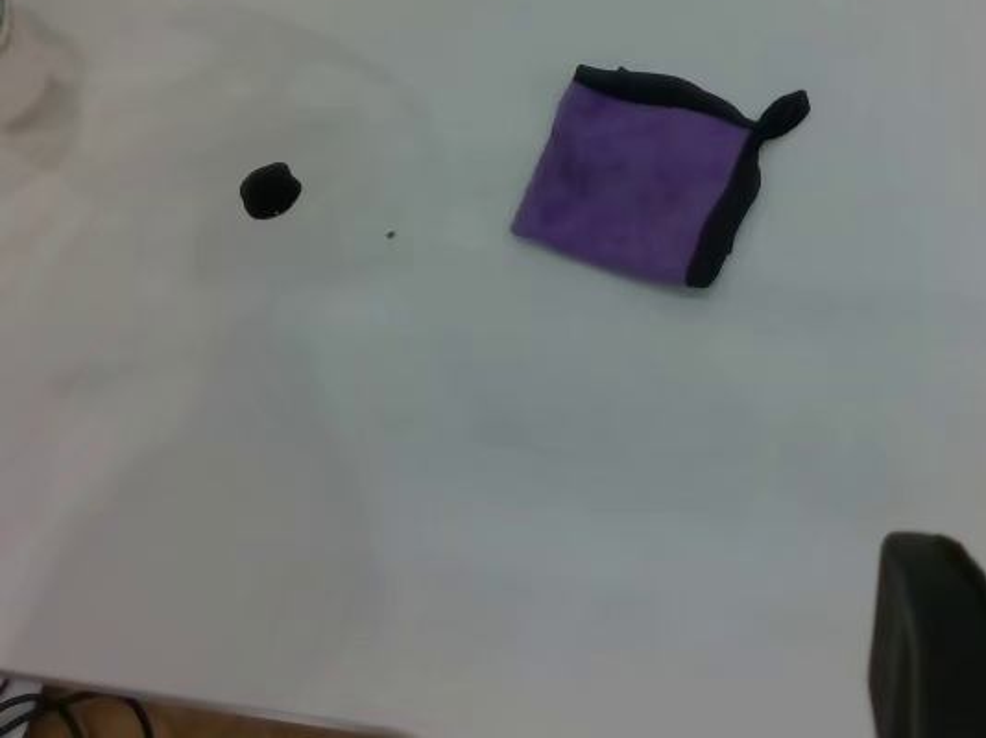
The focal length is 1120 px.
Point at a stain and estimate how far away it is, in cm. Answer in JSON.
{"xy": [272, 190], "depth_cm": 61.0}
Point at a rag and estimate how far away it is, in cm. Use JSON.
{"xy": [628, 194], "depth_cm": 58.9}
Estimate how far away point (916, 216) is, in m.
0.577
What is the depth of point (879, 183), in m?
0.589
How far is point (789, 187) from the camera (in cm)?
59.1
